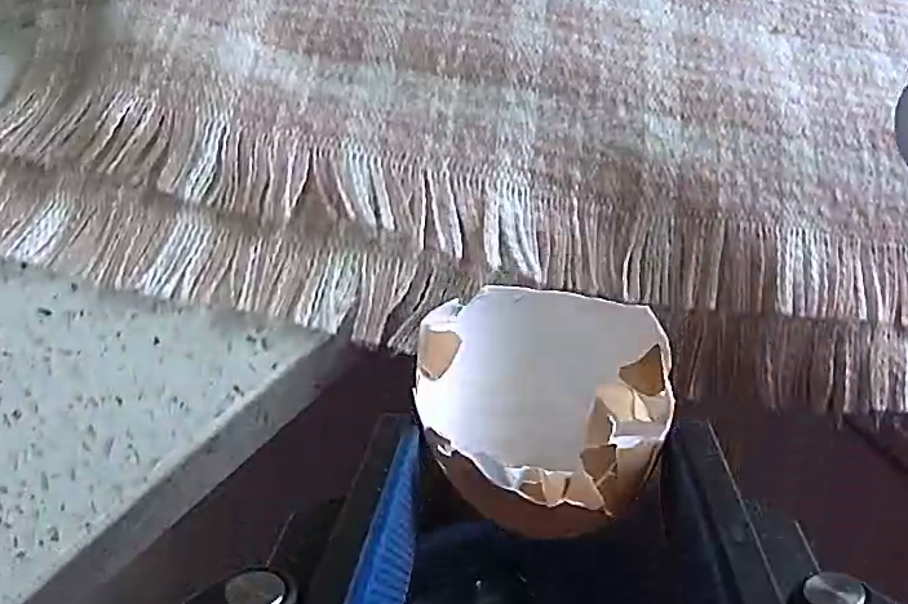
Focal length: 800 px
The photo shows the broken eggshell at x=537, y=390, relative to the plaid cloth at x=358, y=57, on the right.
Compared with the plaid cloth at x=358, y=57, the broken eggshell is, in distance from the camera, closer.
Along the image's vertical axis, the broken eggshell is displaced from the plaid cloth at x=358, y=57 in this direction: down.
